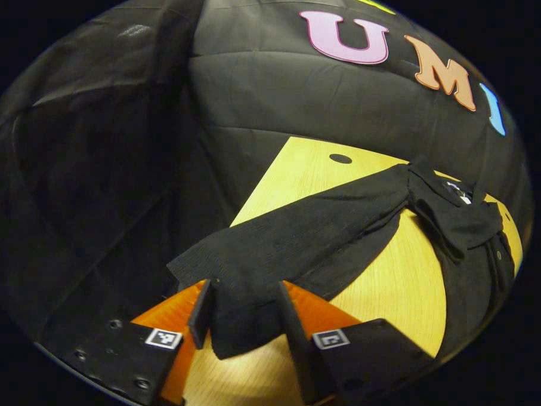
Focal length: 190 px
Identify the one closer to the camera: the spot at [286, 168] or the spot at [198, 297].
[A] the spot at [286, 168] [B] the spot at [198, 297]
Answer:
B
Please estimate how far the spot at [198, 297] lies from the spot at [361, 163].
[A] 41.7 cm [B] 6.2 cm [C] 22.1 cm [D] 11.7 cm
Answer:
A
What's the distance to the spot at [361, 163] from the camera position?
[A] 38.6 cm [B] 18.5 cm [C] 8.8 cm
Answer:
A
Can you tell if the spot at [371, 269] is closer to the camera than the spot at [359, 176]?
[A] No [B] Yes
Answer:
B
